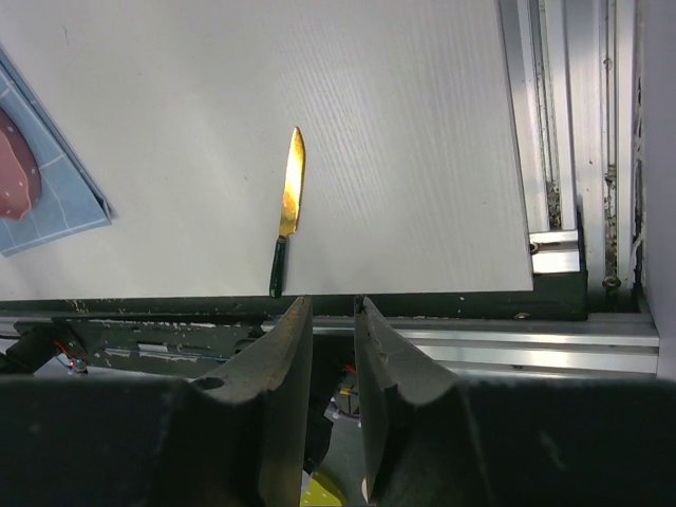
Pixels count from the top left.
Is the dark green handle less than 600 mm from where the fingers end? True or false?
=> true
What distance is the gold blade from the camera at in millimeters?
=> 351 mm
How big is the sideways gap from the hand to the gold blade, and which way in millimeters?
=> 32 mm left
